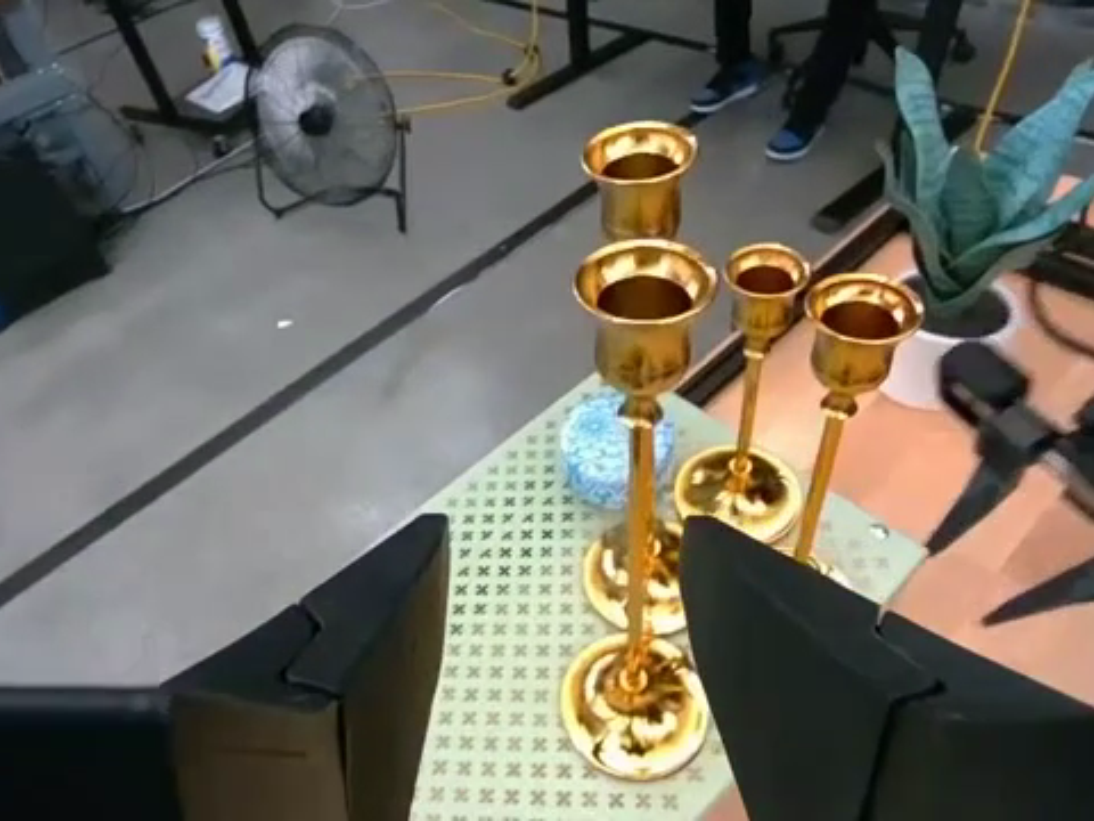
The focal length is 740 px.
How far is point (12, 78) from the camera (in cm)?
243.9
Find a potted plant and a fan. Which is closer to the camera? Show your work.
Potted plant: pixel (972, 197), depth ≈ 50.7 cm
Fan: pixel (333, 126), depth ≈ 230.5 cm
Comparison: 50.7 < 230.5
Closer to the camera: potted plant
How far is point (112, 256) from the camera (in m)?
2.60
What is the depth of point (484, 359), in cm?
199.2
